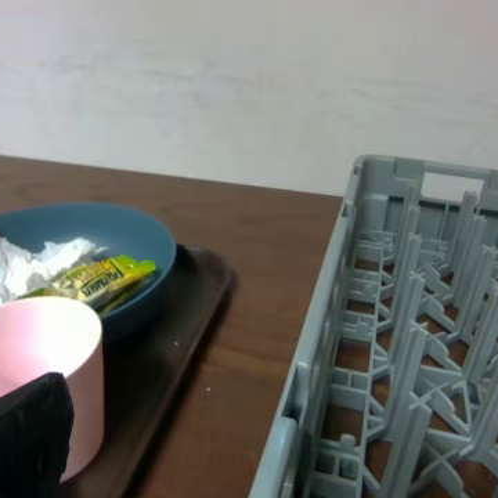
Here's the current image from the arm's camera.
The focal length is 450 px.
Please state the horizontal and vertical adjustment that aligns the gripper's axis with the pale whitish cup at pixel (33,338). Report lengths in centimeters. left 14.0 cm; down 7.9 cm
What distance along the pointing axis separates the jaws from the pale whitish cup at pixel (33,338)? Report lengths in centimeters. approximately 13.3 cm
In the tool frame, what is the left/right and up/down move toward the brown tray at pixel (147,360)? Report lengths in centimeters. left 10.2 cm; down 14.3 cm
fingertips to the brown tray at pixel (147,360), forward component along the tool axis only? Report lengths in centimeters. approximately 19.4 cm
